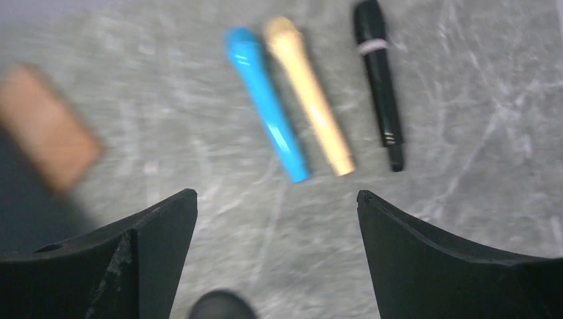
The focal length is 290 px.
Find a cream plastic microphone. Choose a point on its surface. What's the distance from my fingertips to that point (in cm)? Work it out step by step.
Where the fingertips would meet: at (275, 194), depth ≈ 14.9 cm
Cream plastic microphone: at (282, 36), depth ≈ 39.0 cm
Ahead = object depth − fingertip depth = 39.0 − 14.9 = 24.1 cm
Right of the fingertips ≈ 0.0 cm
Down from the fingertips ≈ -18.4 cm
Total distance = √(ahead² + right² + down²) = √(24.1² + 0.0² + (-18.4)²) = 30.3 cm
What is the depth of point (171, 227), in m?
0.118
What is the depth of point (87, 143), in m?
0.466
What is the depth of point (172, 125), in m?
0.458
